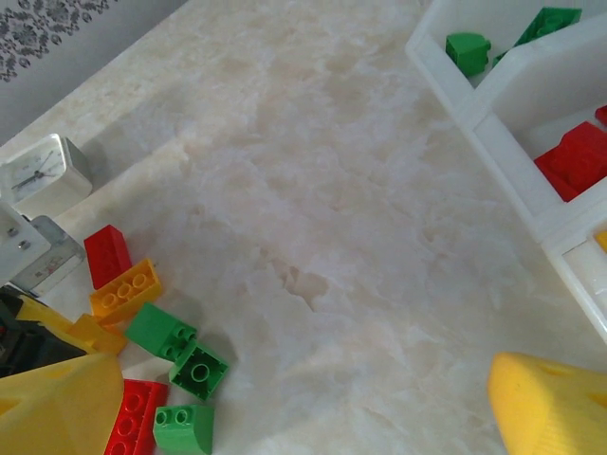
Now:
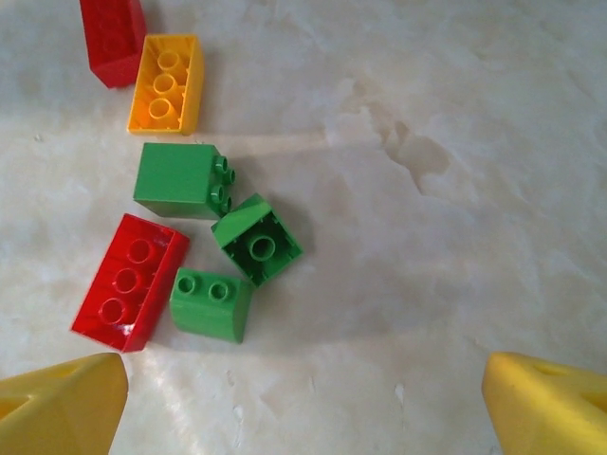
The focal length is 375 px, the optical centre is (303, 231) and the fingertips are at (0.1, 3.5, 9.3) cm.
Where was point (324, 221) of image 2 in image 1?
[254, 349]
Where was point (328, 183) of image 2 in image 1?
[253, 321]
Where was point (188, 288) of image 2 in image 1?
[162, 419]
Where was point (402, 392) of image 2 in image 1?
out of view
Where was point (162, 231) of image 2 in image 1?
[146, 385]
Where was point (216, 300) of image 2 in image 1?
[181, 423]
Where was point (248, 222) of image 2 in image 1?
[185, 358]
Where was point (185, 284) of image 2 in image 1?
[161, 417]
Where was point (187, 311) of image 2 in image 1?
[165, 437]
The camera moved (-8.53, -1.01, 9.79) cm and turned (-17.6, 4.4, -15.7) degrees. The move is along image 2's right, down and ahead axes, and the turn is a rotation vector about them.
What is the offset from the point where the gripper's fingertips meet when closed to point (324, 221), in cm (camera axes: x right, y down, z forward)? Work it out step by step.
In image 1: (254, 349)
Lens distortion: small
With the camera's turn undone = (254, 349) rotated by (17.6, -4.4, 15.7) degrees = (213, 211)
Shift in x = 213 - 324 = -111 px
Pixels from centre = 213 - 303 = -90 px
Depth = (focal length * move right - pixels from centre * move ahead) / shift = (375 * (-8.53) - (-90) * 9.79) / (-111) = (-3198.75 - (-881.1)) / (-111) = -2317.65 / (-111) = 20.9 cm
Right of the camera = (x - centre x) * depth / focal length = (324 - 303) * 20.9 / 375 = 1.2 cm
Down from the camera = (y - centre y) * depth / focal length = (221 - 231) * 20.9 / 375 = -0.6 cm
From the fingertips = (right, down, depth) - fingertips = (1.2, -0.6, 20.9) - (0.1, 3.5, 9.3) = (1.1, -4.1, 11.6) cm
Between the fingers? no
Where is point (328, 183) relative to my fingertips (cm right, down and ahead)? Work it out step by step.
In image 1: (253, 321)
Lens distortion: small
With the camera's turn undone = (253, 321) rotated by (17.6, -4.4, 15.7) degrees = (218, 185)
Shift in x = 218 - 328 = -110 px
Pixels from centre = 218 - 303 = -85 px
Depth = (focal length * move right - pixels from centre * move ahead) / shift = (375 * (-8.53) - (-85) * 9.79) / (-110) = (-3198.75 - (-832.15)) / (-110) = -2366.6 / (-110) = 21.5 cm
Right of the camera = (x - centre x) * depth / focal length = (328 - 303) * 21.5 / 375 = 1.4 cm
Down from the camera = (y - centre y) * depth / focal length = (183 - 231) * 21.5 / 375 = -2.8 cm
From the fingertips = (right, down, depth) - fingertips = (1.4, -2.8, 21.5) - (0.1, 3.5, 9.3) = (1.3, -6.3, 12.2) cm
Between the fingers? no
